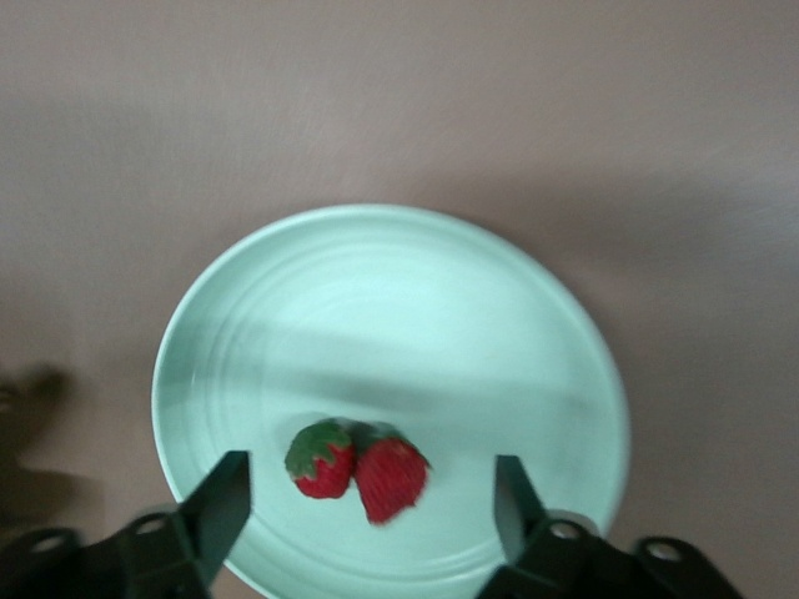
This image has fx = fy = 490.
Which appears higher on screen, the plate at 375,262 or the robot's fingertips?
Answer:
the plate at 375,262
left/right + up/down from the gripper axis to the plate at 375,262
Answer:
left 0.001 meters / up 0.076 meters
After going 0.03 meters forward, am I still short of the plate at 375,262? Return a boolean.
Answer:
true
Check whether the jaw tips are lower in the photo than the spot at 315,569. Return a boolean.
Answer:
false
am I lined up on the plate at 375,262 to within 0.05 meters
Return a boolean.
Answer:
false
